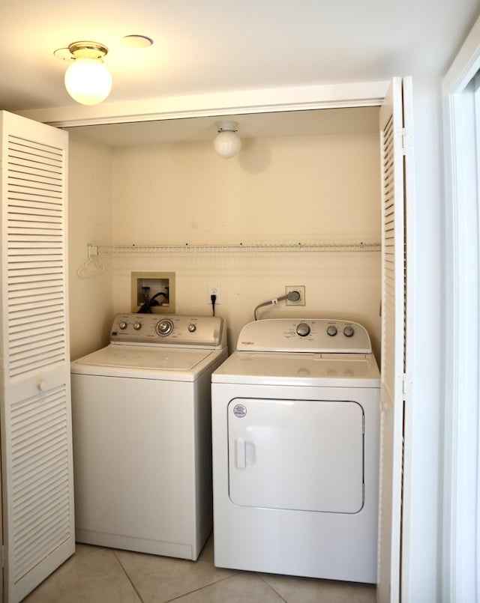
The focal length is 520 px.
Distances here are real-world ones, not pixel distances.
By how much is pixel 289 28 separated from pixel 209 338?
160 centimetres

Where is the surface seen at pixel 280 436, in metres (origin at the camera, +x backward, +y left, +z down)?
(-2.14, -0.17, 0.56)

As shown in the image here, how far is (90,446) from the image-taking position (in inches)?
95.3

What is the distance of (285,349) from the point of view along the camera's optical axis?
261 centimetres

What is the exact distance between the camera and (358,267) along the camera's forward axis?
277 cm

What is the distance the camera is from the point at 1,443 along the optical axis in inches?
78.1

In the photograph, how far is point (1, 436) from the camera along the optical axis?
1981 millimetres

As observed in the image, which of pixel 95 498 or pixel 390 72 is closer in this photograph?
pixel 390 72

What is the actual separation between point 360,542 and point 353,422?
20.1 inches

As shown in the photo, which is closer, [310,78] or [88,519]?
[310,78]

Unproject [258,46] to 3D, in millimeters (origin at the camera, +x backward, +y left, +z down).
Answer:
(-1650, -59, -817)

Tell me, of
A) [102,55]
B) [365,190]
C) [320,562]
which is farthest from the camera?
[365,190]

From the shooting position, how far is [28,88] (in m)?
2.04

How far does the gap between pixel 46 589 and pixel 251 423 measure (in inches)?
43.1

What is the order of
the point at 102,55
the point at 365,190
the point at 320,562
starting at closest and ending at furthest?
1. the point at 102,55
2. the point at 320,562
3. the point at 365,190

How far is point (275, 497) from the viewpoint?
2.17m

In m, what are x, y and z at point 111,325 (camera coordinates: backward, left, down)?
(-3.08, 0.77, 0.14)

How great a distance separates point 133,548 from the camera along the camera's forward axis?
2.42 m

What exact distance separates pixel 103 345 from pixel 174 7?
79.7 inches

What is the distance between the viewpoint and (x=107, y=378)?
2.37 meters

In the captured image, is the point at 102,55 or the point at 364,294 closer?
the point at 102,55

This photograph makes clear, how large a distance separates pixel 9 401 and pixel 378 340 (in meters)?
1.80

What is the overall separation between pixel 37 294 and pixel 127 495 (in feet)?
3.32
